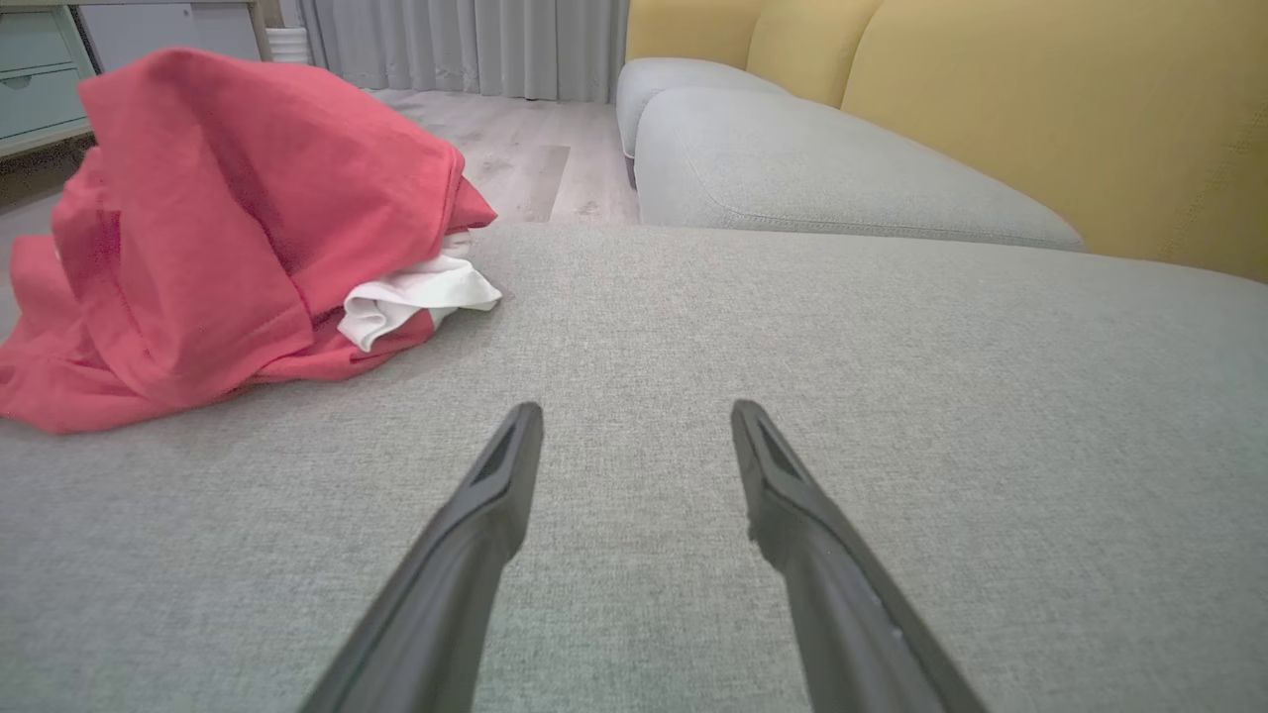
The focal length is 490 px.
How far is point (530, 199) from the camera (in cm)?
158.8
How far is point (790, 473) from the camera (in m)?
0.08
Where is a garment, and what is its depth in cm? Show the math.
Pixel: (229, 218)
Edges: (192, 50), (262, 382)
Span in the image = √((262 − 192)² + (382 − 50)²) = 339 px
Physical span ≈ 12.8 cm
Depth = focal length × physical span / span in the image = 490 × 12.8 / 339 = 18.5 cm
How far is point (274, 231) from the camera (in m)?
0.21
